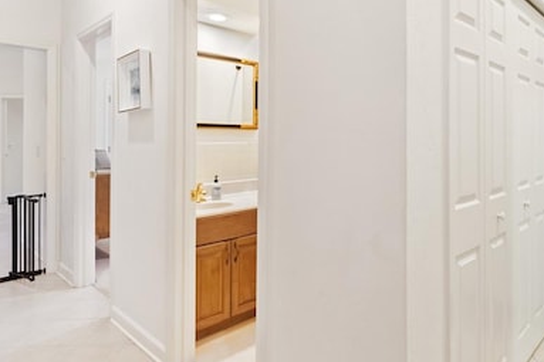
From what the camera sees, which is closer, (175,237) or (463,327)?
(463,327)

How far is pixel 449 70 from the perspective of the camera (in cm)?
126

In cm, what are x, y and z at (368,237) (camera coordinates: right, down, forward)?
(31, 18, 128)

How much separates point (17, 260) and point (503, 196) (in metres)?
4.32

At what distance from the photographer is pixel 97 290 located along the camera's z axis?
12.5 feet

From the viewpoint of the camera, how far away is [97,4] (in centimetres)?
322

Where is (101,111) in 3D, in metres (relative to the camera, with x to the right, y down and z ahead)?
(-2.22, -0.96, 5.87)

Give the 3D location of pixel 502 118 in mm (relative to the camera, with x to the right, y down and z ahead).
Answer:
(1031, -277, 1686)

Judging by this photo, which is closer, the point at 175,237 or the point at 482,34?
the point at 482,34

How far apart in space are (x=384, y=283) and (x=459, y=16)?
3.23ft

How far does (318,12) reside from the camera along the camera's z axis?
1381 millimetres

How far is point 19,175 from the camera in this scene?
8.80 metres

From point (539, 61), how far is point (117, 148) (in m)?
2.73

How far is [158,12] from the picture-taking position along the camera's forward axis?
2386 millimetres

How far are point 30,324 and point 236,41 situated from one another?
2537mm

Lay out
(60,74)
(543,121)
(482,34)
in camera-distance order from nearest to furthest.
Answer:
(482,34) → (543,121) → (60,74)

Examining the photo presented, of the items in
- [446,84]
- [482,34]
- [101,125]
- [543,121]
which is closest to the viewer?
[446,84]

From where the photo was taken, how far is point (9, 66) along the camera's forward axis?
8192 millimetres

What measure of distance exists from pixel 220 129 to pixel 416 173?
8.21ft

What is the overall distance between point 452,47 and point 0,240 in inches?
231

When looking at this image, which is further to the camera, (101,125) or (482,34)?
(101,125)

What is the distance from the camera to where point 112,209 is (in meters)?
3.00

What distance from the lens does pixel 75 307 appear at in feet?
11.3
